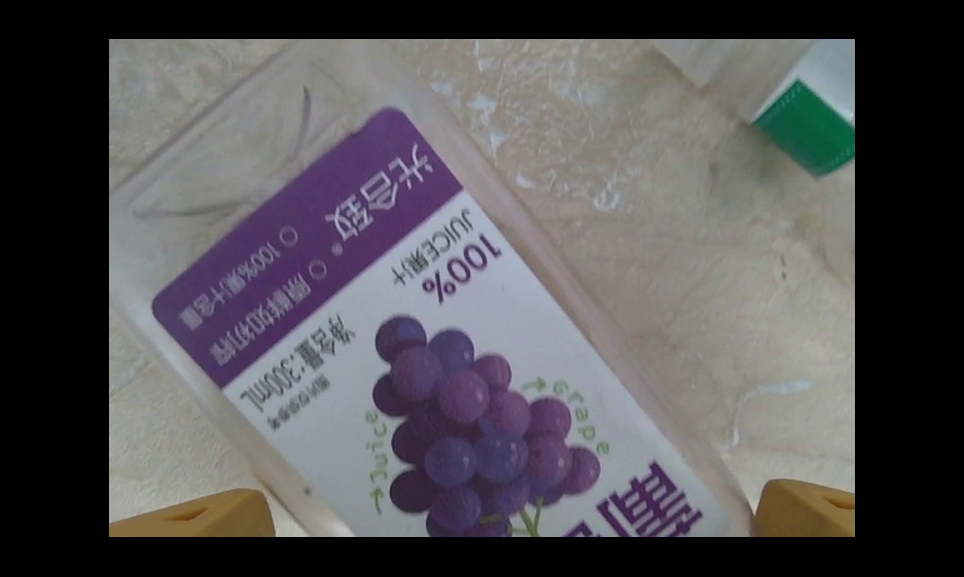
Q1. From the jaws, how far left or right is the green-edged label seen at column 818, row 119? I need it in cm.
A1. 6.0 centimetres right

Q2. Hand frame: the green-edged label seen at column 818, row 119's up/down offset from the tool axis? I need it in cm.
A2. 6.7 centimetres up

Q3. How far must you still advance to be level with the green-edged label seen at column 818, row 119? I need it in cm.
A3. 3.4 centimetres

